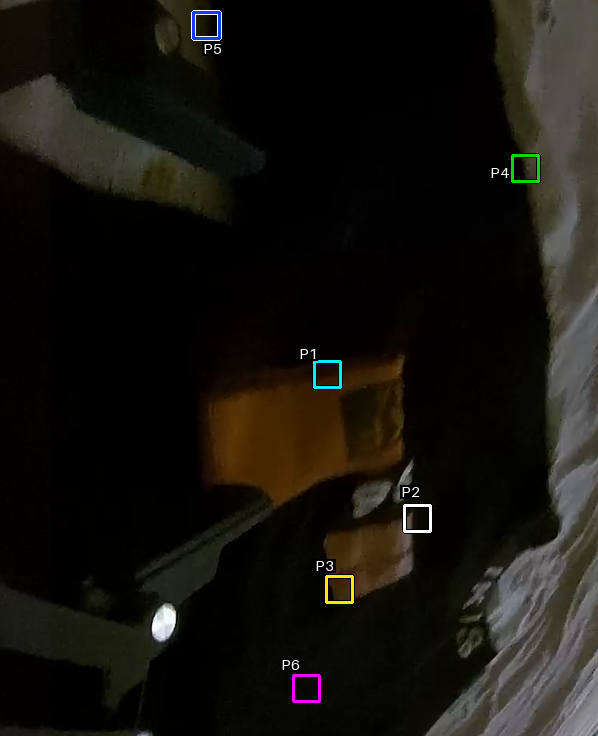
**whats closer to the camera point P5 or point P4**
Point P5.

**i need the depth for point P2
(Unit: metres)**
0.228 m.

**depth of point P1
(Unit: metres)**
0.181 m.

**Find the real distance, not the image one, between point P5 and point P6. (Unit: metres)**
0.304 m.

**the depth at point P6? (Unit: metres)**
0.222 m.

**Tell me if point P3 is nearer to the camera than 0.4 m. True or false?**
True.

